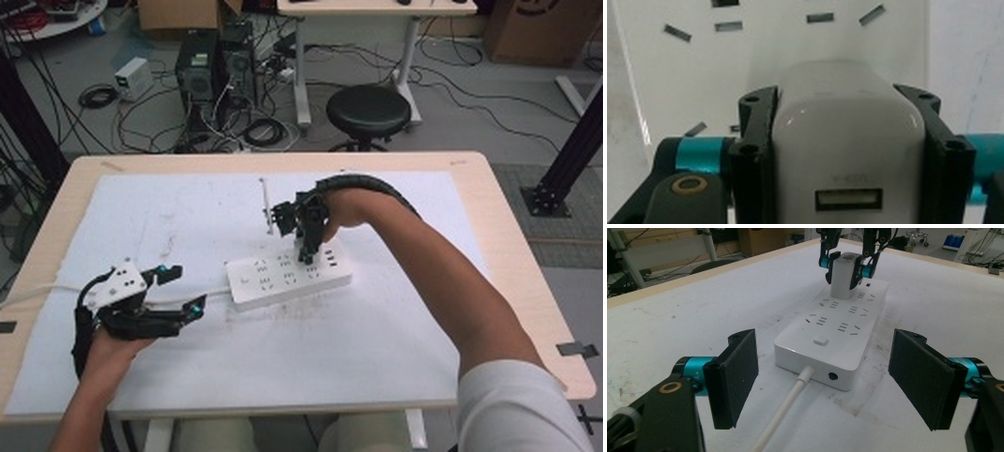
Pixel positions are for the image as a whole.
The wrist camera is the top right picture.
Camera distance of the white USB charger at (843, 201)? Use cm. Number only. 7.0
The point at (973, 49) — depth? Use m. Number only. 0.147
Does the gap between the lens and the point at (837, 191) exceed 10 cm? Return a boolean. False
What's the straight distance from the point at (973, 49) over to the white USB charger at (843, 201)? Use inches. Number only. 4.0
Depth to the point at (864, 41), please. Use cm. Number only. 11.5
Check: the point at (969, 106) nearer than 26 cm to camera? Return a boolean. True
